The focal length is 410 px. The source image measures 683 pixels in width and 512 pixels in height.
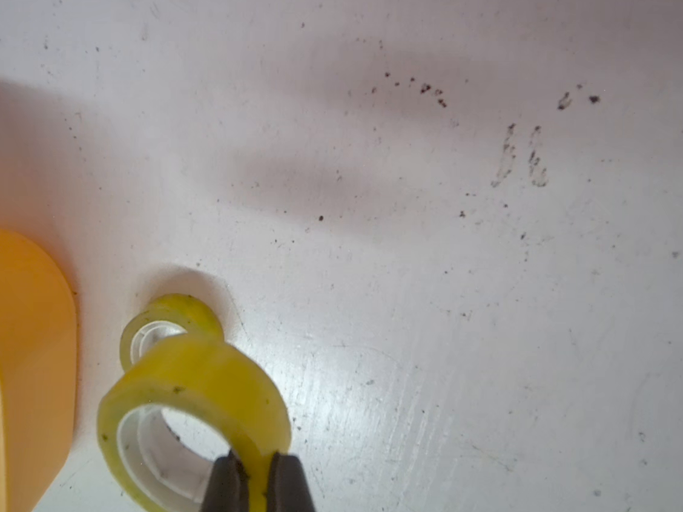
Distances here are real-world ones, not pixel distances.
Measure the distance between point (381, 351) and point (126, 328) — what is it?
116mm

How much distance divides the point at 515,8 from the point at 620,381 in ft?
0.466

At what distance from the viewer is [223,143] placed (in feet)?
0.545

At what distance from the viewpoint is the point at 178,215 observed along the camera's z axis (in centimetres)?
17.5

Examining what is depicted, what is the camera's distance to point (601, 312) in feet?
0.595

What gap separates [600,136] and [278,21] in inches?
4.88

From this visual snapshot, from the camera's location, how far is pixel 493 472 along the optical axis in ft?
0.667

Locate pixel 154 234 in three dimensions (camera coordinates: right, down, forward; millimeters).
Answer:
(-88, -9, 177)

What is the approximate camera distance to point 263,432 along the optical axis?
0.089 m

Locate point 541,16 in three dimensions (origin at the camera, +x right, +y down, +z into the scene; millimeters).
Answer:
(67, -77, 154)

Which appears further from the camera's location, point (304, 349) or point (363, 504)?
point (363, 504)

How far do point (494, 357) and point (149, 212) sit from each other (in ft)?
0.534

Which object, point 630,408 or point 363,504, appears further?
point 363,504

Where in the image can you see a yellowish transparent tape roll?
(201, 383)

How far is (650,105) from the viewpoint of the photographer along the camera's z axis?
0.528ft

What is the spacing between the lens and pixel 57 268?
0.587 feet

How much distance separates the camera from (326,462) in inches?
8.13
